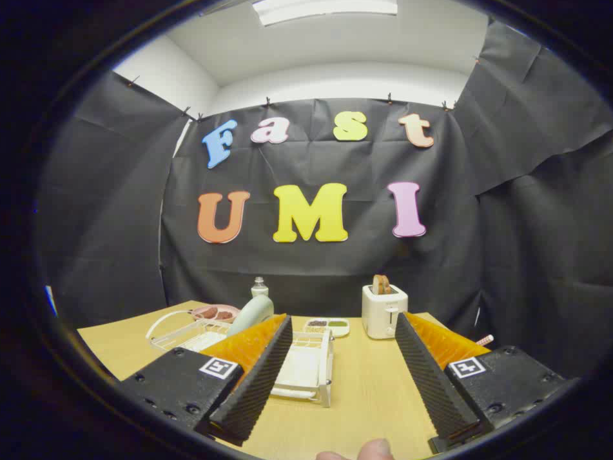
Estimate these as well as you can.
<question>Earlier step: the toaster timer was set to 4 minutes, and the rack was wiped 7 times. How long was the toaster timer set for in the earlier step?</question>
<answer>The toaster timer was set for 4 minutes.</answer>
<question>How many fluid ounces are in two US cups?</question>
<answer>16 fluid ounces</answer>
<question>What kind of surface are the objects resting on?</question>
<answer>They are resting on a light wood-coloured tabletop.</answer>
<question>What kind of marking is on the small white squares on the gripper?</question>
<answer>Black-and-white square marker patterns</answer>
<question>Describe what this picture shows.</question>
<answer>A gripper with two jaws faces a table holding a white toaster, a wire rack and some dishes, with colourful letters on a black curtain behind.</answer>
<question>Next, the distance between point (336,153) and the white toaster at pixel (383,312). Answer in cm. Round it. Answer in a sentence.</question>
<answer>The white toaster at pixel (383,312) lies at a distance from point (336,153) of about 85cm.</answer>
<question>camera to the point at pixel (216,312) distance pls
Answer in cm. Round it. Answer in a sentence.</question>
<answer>The camera's distance to the point at pixel (216,312) comes out to 75cm.</answer>
